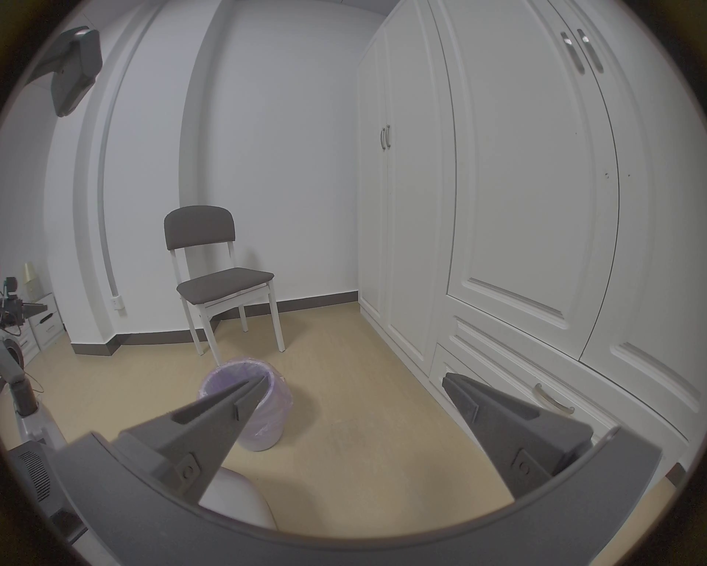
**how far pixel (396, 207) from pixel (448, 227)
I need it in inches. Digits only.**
12.2

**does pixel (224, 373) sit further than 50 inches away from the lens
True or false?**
False.

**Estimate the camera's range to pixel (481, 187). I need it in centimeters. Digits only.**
38.5

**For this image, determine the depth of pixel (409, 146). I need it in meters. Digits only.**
0.598

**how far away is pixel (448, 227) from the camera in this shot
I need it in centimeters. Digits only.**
51.4

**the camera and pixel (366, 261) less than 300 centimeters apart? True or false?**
True.

